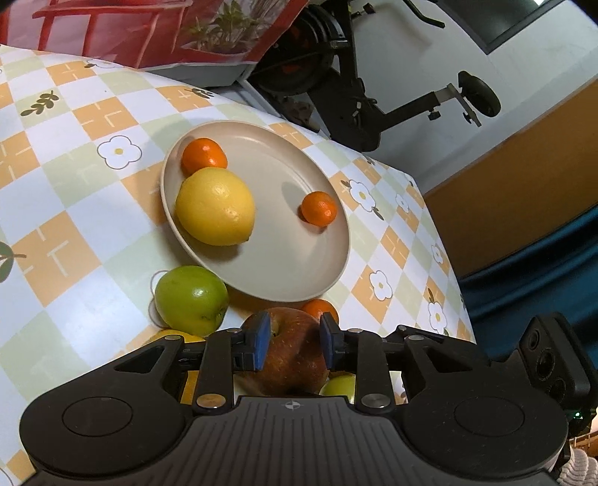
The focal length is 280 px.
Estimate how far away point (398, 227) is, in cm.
42.5
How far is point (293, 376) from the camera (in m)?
0.141
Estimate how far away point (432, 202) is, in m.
0.800
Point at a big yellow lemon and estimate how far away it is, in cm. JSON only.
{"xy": [215, 206], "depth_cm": 18.1}
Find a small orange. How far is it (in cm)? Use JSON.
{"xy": [205, 157], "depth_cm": 21.5}
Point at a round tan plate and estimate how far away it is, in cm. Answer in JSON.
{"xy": [299, 269], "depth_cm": 26.1}
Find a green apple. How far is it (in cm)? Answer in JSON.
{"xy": [191, 299], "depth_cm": 15.4}
